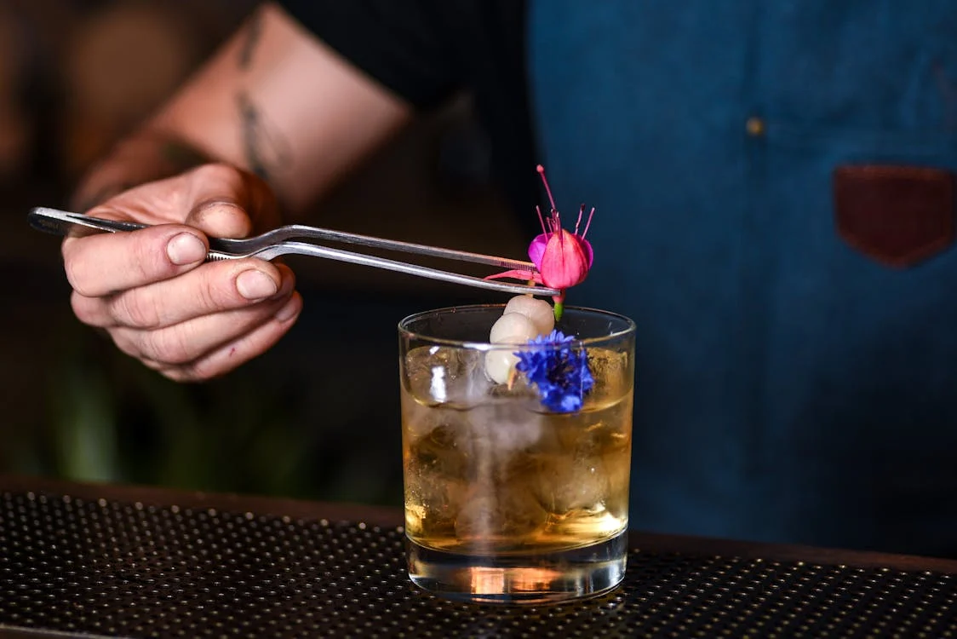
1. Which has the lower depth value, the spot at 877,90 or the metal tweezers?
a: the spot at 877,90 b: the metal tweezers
b
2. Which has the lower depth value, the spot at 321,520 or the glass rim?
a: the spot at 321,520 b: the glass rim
b
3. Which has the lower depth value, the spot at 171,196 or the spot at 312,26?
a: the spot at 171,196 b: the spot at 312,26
a
